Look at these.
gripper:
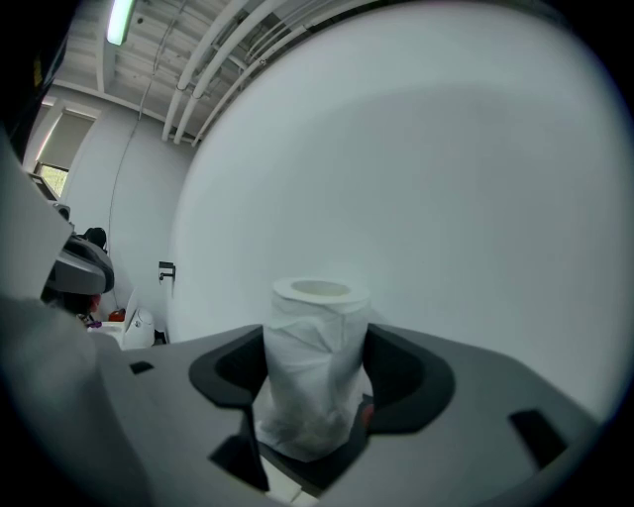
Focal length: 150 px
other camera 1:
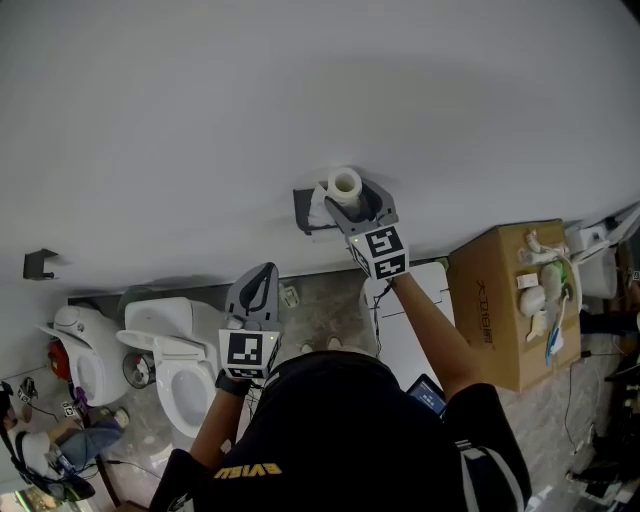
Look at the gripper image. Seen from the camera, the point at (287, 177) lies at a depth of eight inches.
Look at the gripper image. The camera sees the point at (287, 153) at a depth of eight inches.
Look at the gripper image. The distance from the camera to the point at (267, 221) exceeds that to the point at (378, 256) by four inches.
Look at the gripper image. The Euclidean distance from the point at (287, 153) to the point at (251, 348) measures ten inches.
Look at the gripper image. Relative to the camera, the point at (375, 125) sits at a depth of five inches.
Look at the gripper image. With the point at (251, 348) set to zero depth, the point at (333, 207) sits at three inches.
